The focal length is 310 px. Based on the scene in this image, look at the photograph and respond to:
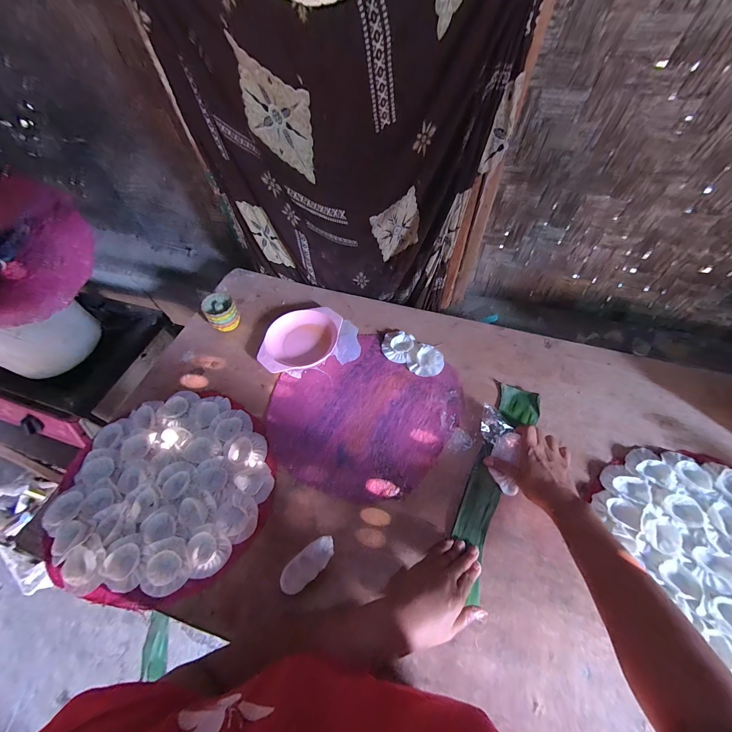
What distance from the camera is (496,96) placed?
395mm

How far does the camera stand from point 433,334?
675mm

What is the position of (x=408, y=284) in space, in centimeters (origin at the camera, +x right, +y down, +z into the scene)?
(9.2, -17.9, 67.9)

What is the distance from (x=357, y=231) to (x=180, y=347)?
0.443 metres

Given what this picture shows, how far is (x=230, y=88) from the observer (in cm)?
46.5

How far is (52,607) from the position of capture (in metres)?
1.183

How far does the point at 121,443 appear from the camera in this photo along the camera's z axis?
1.745 feet

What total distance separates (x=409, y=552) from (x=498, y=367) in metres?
0.375

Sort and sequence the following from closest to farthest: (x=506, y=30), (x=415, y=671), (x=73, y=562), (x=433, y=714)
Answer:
(x=433, y=714) → (x=506, y=30) → (x=415, y=671) → (x=73, y=562)

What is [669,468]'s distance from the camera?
0.495 meters

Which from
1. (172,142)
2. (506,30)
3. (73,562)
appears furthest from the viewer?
(172,142)

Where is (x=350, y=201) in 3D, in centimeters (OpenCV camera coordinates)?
(-2.8, -30.1, 57.1)

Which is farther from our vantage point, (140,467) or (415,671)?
(140,467)

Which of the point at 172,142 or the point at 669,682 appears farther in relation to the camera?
the point at 172,142

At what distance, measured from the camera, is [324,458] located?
1.767 ft

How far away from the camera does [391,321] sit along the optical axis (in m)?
0.691

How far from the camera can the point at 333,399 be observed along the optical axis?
0.598 m

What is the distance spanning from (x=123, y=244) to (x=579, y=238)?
4.256ft

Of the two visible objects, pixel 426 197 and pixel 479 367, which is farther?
pixel 479 367

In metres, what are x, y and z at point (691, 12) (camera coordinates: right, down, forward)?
(0.392, -0.426, 0.375)

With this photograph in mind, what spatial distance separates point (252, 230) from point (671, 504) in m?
0.897

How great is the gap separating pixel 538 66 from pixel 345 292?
50.0cm

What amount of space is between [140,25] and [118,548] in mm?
748
